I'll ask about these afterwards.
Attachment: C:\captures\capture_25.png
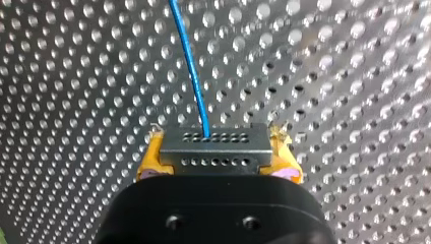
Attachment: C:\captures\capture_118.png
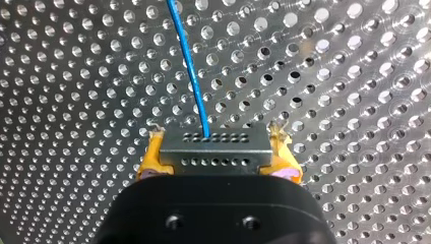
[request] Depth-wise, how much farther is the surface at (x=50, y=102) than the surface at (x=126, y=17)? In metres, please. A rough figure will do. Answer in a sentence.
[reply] Depth difference is 0.06 m.
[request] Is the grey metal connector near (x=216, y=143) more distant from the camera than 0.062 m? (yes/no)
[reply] Yes
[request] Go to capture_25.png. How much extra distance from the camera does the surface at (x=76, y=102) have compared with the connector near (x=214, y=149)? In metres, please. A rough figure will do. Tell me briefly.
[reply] Roughly 0.18 m.
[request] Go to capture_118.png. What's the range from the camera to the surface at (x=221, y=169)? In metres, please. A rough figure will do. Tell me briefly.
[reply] 0.12 m or so.
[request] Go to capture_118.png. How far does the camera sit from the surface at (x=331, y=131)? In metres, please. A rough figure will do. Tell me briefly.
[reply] Maybe 0.24 m.
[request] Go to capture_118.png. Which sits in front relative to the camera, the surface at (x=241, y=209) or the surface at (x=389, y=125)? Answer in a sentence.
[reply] The closer one is the surface at (x=241, y=209).
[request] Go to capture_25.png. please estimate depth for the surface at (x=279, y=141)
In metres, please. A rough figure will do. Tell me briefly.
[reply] Depth: 0.13 m.
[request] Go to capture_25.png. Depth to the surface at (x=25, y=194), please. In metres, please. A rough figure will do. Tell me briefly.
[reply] 0.40 m.
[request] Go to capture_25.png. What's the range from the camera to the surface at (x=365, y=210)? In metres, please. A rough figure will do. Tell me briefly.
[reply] Close to 0.26 m.
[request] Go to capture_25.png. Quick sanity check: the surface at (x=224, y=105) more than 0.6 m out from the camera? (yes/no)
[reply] No
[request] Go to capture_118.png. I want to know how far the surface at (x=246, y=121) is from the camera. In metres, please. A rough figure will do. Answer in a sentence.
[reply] It's 0.25 m away.
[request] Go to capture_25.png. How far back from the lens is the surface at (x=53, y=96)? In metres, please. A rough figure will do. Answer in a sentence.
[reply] That's 0.31 m.
